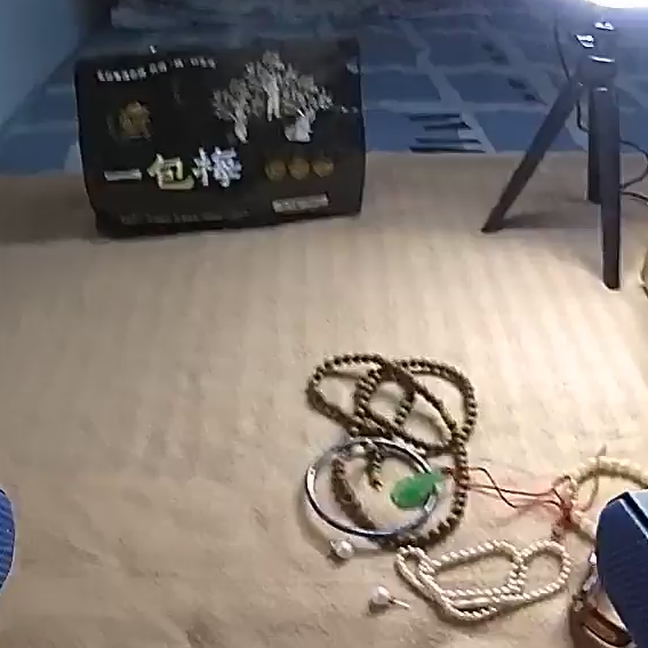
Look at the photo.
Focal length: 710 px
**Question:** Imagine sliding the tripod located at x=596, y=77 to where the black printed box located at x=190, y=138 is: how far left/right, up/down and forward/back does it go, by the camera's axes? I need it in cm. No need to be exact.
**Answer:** left by 31; down by 4; forward by 7

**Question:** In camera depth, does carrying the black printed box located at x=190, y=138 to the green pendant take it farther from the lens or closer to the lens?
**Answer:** closer

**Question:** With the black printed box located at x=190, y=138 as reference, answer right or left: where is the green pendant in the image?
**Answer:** right

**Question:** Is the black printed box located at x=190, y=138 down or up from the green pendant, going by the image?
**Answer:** up

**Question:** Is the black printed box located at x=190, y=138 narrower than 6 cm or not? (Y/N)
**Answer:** N

